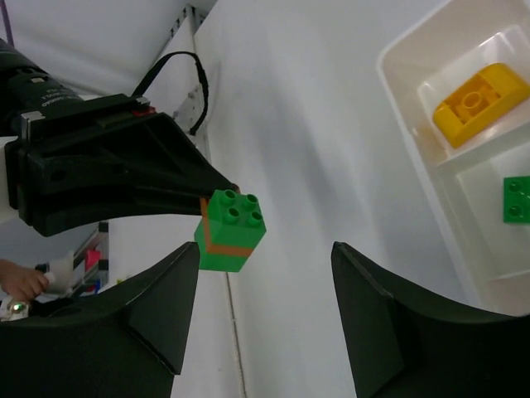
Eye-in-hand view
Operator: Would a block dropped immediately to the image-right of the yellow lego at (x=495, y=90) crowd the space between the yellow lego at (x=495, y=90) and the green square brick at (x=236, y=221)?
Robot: no
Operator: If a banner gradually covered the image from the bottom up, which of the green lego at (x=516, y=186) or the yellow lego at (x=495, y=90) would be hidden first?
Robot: the green lego
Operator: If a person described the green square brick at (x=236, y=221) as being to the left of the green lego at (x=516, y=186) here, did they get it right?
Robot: yes
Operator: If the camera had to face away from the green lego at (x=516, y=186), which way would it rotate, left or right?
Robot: left
